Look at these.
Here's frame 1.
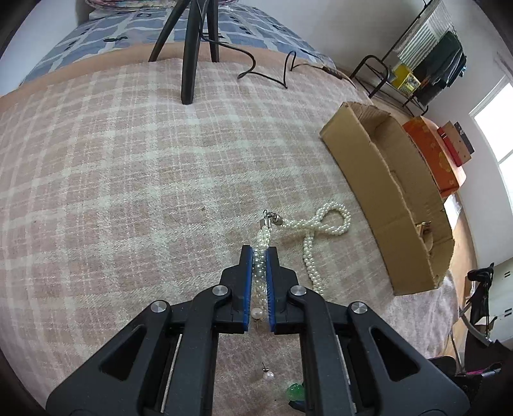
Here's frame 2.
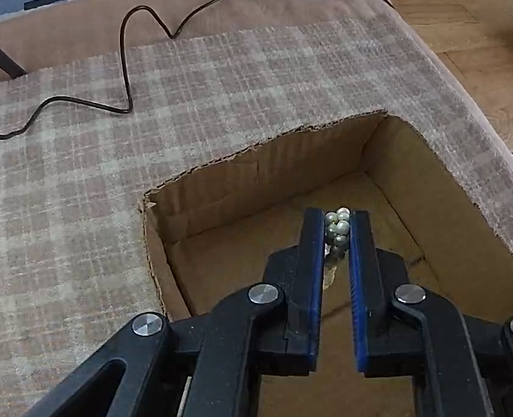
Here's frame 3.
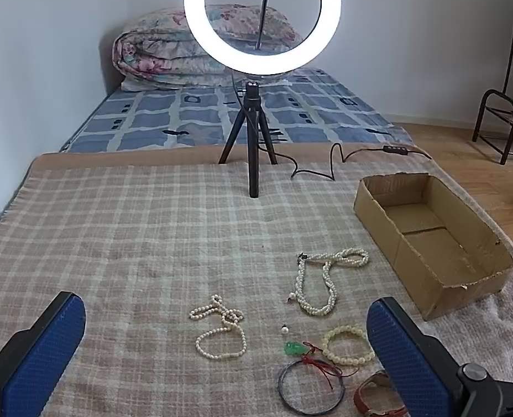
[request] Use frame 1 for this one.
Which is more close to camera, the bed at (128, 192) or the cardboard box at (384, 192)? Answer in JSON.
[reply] {"answer": "bed"}
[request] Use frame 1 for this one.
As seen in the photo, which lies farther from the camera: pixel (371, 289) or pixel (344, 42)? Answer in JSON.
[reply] {"answer": "pixel (344, 42)"}
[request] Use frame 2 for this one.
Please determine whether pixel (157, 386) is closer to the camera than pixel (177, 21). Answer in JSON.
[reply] {"answer": true}
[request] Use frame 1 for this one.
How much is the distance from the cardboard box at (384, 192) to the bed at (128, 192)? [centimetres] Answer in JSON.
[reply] {"answer_cm": 25.2}
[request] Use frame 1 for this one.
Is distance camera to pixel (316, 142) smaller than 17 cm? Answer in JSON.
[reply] {"answer": false}
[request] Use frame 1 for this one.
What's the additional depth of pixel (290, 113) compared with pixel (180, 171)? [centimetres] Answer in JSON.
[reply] {"answer_cm": 9.5}
